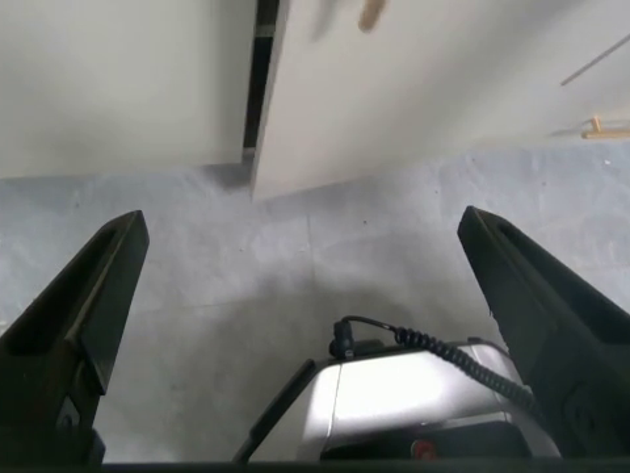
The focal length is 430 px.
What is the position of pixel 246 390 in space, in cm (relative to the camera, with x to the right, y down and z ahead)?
(-11.9, 26.2, 71.4)

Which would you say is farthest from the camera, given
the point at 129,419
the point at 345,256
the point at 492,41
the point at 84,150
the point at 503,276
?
the point at 345,256

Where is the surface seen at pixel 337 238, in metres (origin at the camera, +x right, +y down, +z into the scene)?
(0.038, 0.003, 0.793)

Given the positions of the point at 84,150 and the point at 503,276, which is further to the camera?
the point at 84,150

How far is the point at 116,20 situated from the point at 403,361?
47.3 cm

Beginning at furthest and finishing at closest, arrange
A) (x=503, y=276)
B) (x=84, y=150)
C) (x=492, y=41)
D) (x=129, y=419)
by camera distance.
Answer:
(x=129, y=419) → (x=84, y=150) → (x=492, y=41) → (x=503, y=276)

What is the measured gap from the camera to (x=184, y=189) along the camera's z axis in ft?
2.407

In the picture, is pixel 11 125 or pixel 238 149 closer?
pixel 11 125

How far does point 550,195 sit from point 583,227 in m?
0.095

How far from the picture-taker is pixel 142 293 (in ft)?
2.300

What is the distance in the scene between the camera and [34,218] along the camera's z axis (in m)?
0.667

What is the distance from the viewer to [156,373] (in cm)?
68.5

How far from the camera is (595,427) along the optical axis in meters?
0.085

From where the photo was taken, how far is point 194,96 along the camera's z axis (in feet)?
1.466

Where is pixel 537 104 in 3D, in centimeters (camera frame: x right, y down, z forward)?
(30.1, -18.1, 61.5)

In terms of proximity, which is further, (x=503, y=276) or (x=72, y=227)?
(x=72, y=227)

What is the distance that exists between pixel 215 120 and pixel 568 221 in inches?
29.68

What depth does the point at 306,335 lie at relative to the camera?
75.4 cm

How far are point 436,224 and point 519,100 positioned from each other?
0.301 meters

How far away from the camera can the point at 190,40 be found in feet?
1.178

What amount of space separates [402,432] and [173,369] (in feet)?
1.240

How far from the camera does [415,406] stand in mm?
539

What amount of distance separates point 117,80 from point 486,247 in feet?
1.295
